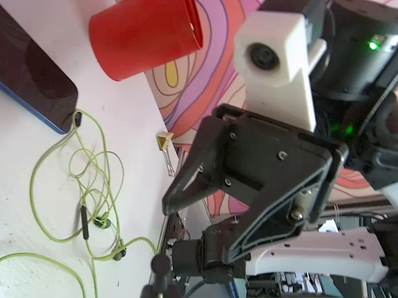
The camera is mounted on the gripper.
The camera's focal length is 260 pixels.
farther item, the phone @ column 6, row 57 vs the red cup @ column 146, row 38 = red cup
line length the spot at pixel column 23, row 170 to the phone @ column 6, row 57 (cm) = 10.5
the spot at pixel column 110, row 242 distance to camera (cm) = 33.2
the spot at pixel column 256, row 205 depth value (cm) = 17.0
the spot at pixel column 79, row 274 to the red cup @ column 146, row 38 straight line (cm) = 30.6
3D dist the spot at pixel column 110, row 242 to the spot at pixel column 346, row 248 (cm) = 35.8
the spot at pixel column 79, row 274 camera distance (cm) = 26.6
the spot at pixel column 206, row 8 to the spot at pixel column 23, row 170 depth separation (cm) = 31.8
